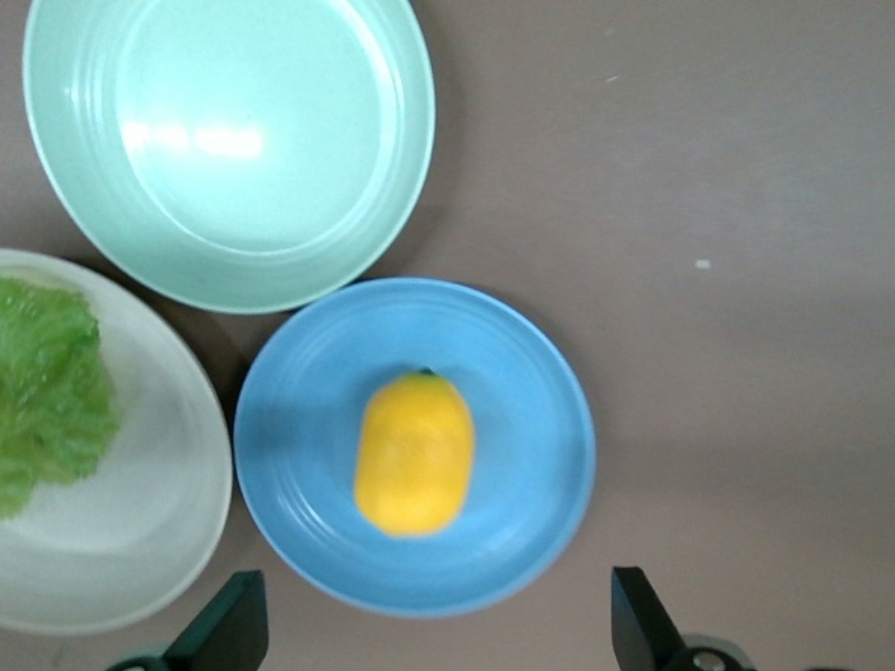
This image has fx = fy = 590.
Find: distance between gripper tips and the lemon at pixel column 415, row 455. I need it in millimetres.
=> 119 millimetres.
